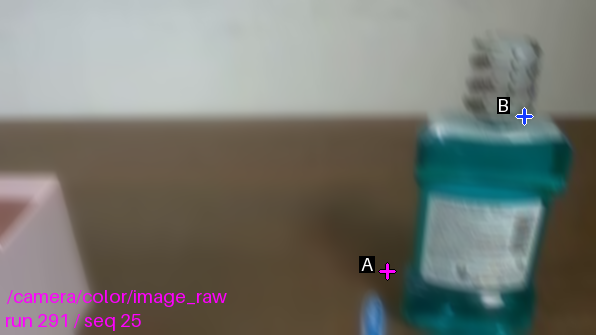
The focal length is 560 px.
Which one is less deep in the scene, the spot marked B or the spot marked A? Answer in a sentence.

Of the spot marked B and the spot marked A, the shallower in depth is the spot marked B.

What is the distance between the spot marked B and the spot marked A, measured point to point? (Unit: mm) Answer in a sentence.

The spot marked B and the spot marked A are 158 mm apart.

